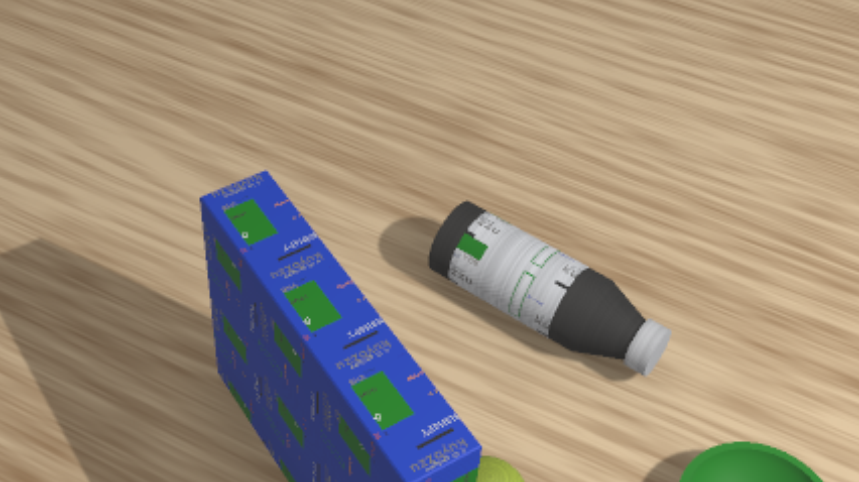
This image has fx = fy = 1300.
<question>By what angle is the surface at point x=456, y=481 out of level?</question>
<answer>~90°</answer>
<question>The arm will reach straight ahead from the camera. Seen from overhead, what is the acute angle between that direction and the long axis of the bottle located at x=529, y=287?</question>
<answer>~58°</answer>
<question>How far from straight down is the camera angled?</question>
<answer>~41°</answer>
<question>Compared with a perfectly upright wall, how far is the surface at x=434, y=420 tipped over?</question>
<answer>~90°</answer>
